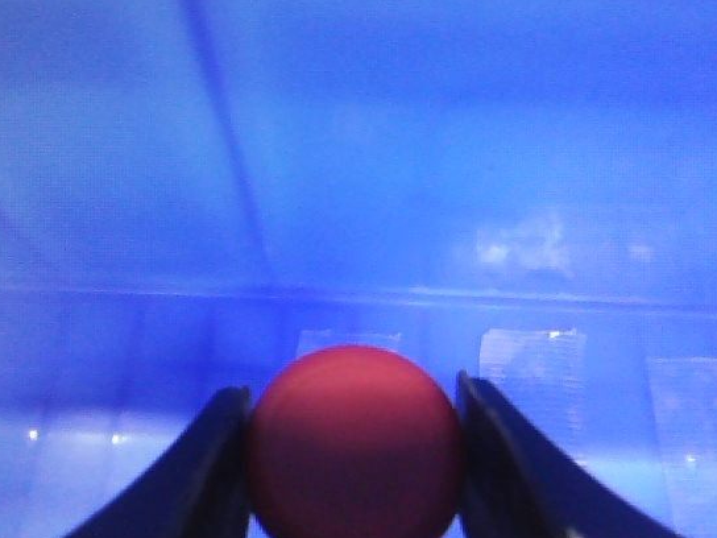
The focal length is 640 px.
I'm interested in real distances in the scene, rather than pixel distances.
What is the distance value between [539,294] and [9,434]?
6.04 inches

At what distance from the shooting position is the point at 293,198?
143 millimetres

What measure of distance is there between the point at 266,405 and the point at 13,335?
124 millimetres

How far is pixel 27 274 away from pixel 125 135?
82 mm

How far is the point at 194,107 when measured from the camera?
11.6 centimetres

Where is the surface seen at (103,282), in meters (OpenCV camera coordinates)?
(-0.074, 0.004, 0.188)

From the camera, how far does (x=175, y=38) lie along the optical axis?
102 millimetres

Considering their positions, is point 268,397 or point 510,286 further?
point 510,286

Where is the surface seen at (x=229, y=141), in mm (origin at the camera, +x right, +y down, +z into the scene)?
(-25, -25, 125)

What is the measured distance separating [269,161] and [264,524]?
0.069 metres

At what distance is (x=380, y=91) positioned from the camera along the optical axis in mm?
111

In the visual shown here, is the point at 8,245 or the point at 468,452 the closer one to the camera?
the point at 468,452

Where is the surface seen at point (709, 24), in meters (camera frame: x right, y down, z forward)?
(0.052, -0.036, 0.096)

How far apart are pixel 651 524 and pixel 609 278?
110 mm

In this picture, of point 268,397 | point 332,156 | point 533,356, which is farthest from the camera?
point 533,356

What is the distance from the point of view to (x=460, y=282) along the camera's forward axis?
0.593 ft

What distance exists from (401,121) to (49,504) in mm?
138

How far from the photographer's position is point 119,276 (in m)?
0.183

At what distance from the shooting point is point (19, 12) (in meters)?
0.098

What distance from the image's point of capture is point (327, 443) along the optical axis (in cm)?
10.0

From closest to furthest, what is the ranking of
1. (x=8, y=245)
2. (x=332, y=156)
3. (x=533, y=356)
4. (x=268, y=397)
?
(x=268, y=397) < (x=332, y=156) < (x=8, y=245) < (x=533, y=356)

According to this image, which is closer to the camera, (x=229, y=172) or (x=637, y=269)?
(x=229, y=172)

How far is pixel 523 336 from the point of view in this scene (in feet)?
0.643
